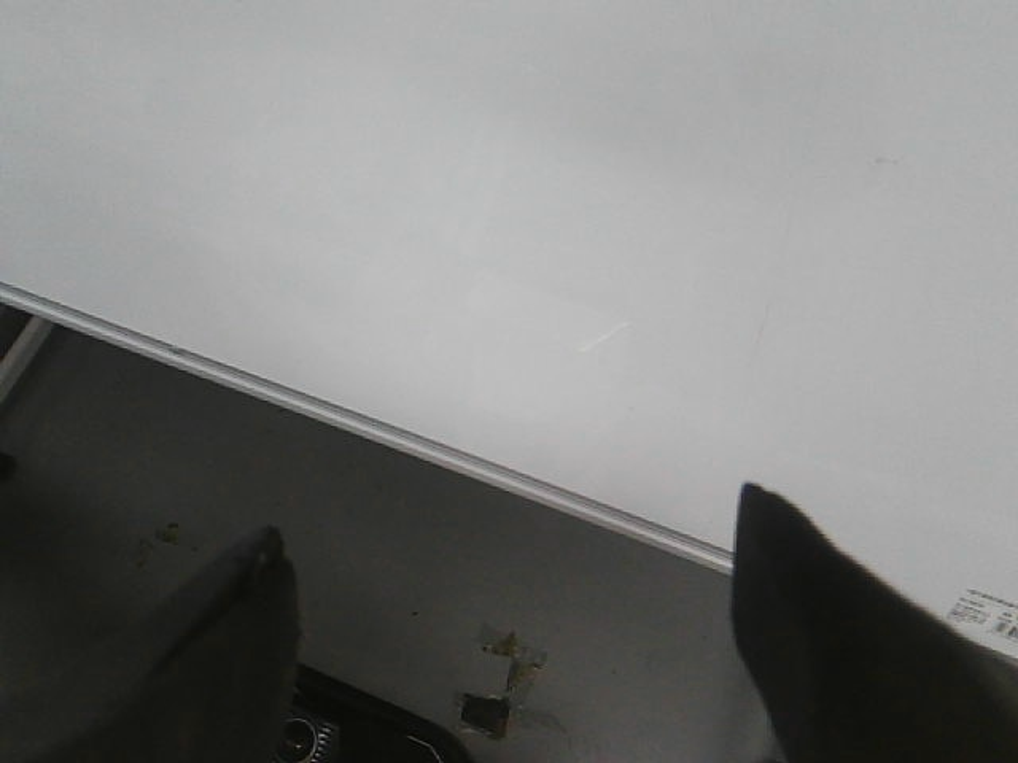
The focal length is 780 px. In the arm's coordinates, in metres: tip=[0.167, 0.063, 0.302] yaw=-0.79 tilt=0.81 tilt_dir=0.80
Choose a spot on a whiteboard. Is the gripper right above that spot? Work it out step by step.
Whiteboard: at (627, 261)
Going straight down, the gripper lands at: (541, 724)
Gap right in the image ≈ 0.051 m
Gap up in the image ≈ 0.193 m
Image right, in the arm's axes = (cos(yaw), sin(yaw)) = (cos(-0.79), sin(-0.79)) = (0.704, -0.710)
Image up, in the arm's axes = (-sin(yaw), cos(yaw)) = (0.710, 0.704)
Move = gap right × image right + gap up × image up = 0.051 × (0.704, -0.710) + 0.193 × (0.710, 0.704) = (0.173, 0.100) m
New position = tip + move = (0.167, 0.063) + (0.173, 0.100) = (0.340, 0.163) m
Distance to move = √(0.173² + 0.100²) = 0.200 m
Lined up (within 0.02 m)? 0.200 ≥ 0.02, so no
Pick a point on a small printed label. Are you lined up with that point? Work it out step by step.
Small printed label: at (980, 615)
Going straight down, the gripper lands at: (541, 724)
Gap right in the image ≈ 0.244 m
Gap up in the image ≈ 0.039 m
Image right, in the arm's axes = (cos(yaw), sin(yaw)) = (cos(-0.79), sin(-0.79)) = (0.704, -0.710)
Image up, in the arm's axes = (-sin(yaw), cos(yaw)) = (0.710, 0.704)
Move = gap right × image right + gap up × image up = 0.244 × (0.704, -0.710) + 0.039 × (0.710, 0.704) = (0.199, -0.146) m
New position = tip + move = (0.167, 0.063) + (0.199, -0.146) = (0.366, -0.083) m
Distance to move = √(0.199² + (-0.146)²) = 0.247 m
Lined up (within 0.02 m)? 0.247 ≥ 0.02, so no
